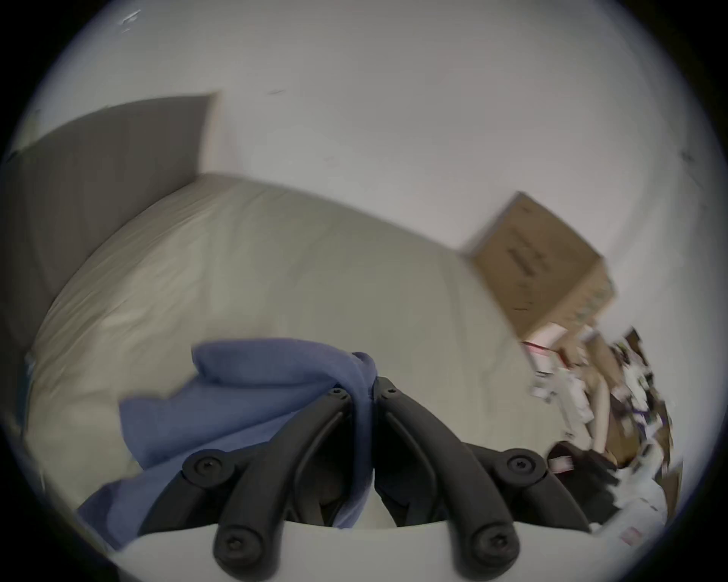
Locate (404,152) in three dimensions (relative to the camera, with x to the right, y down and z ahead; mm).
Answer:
(166, -576, 762)

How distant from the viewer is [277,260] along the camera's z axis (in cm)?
50.2

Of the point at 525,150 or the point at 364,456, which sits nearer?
the point at 364,456

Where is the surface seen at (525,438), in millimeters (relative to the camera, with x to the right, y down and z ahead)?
(448, 407, 395)

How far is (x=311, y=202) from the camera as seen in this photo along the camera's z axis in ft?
2.692

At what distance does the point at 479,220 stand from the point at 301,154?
91.2cm

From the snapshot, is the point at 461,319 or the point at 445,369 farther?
the point at 461,319

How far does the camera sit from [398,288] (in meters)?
0.625

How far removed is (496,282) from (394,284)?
632mm

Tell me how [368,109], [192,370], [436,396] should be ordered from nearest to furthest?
[192,370] → [436,396] → [368,109]

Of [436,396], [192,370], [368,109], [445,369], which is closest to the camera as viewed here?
[192,370]

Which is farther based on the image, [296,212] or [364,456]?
[296,212]

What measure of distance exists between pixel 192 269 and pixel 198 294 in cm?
7.8

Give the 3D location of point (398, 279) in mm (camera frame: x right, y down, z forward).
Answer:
(106, -39, 660)

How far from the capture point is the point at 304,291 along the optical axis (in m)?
0.468

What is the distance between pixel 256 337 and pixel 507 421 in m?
0.629

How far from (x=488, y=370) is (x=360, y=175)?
0.861m

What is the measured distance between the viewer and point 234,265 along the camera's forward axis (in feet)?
1.421

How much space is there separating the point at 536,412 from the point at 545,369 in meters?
0.295

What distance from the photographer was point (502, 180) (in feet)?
2.729

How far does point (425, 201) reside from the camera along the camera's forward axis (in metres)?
0.916

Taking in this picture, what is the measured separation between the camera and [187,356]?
26.1 cm

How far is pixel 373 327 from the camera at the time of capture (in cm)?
47.8
